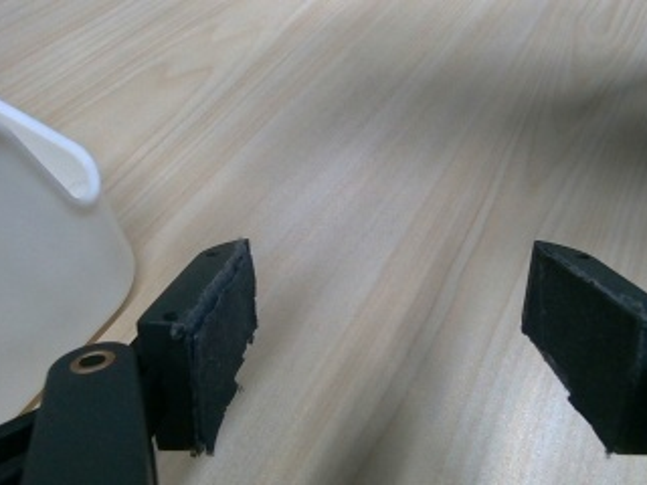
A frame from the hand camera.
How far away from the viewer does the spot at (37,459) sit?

0.051 m.

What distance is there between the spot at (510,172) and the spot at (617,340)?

0.137 m.

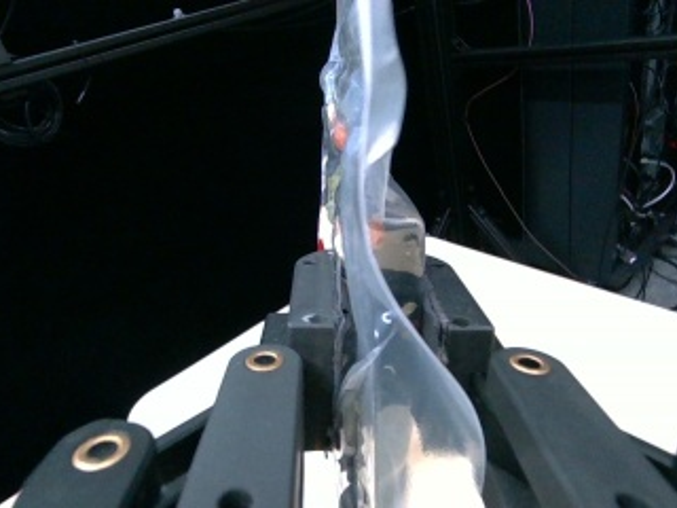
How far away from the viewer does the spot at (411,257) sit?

0.086 m.

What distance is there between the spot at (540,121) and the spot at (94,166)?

1.115 m.

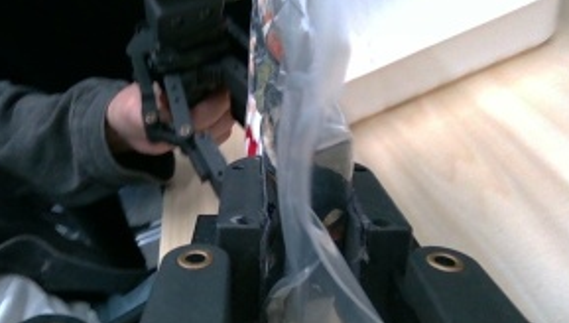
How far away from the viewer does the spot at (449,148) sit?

0.325 m.

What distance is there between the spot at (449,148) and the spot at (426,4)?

0.232 m.

